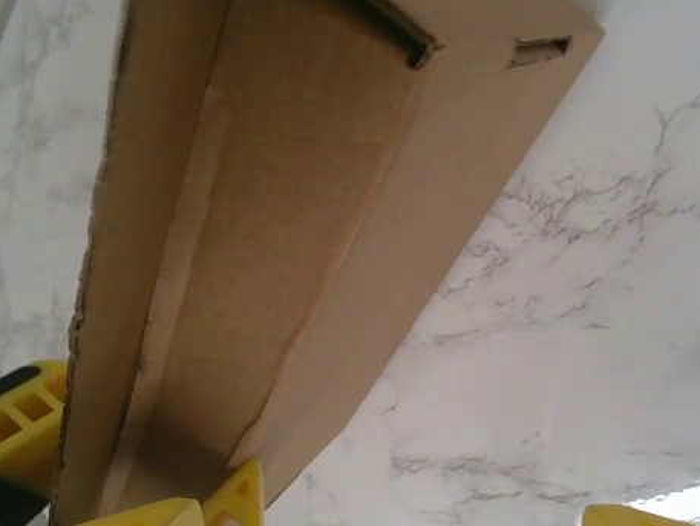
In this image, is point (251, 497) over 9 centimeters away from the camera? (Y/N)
Y
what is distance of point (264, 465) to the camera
22.9 centimeters
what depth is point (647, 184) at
25.4 centimeters
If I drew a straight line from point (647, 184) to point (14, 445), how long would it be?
26.0 centimeters
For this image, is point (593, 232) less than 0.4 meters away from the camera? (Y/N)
Y
